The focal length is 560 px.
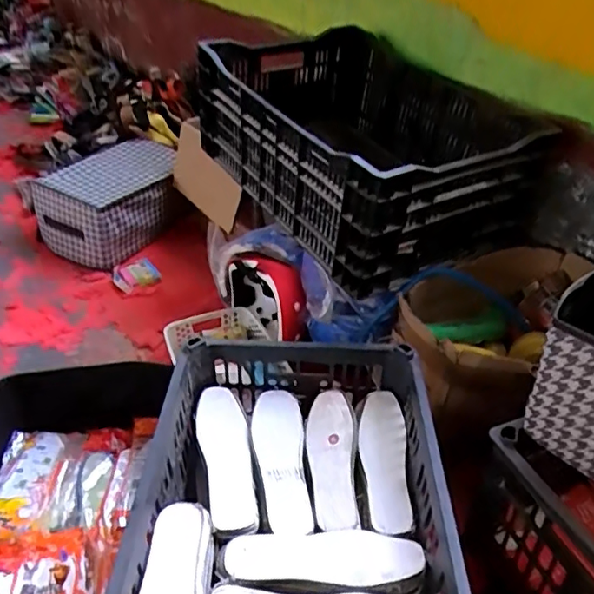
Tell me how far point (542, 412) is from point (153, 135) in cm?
141.7

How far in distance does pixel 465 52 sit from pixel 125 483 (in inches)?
39.29

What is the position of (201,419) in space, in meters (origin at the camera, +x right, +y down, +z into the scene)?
(-0.140, 0.181, 0.829)

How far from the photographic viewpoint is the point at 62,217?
1.50 meters

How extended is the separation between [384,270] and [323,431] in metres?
0.27

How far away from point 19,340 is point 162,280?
1.297ft

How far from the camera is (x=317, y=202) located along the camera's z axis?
962 millimetres

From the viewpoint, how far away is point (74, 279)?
1522mm

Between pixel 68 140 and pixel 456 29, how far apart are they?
1456 mm

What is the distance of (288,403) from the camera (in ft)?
2.77

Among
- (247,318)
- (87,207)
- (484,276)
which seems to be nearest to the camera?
(484,276)

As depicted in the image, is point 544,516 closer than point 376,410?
Yes

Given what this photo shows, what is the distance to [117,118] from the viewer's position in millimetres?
1753

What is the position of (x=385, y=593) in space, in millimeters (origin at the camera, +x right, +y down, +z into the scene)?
(97, 327, 621)

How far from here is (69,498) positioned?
895 millimetres

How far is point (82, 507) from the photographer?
891 millimetres

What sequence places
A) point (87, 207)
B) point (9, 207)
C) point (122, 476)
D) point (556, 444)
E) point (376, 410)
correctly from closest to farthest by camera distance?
point (556, 444) → point (376, 410) → point (122, 476) → point (87, 207) → point (9, 207)

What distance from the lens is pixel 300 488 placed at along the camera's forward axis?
2.426 feet

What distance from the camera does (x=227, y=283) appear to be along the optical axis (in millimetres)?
1254

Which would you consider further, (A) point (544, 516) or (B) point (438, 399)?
(B) point (438, 399)

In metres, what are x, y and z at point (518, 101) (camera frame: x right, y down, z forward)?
(0.417, -0.368, 1.061)

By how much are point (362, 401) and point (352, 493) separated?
158mm

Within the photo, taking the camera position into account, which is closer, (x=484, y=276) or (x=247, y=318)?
(x=484, y=276)
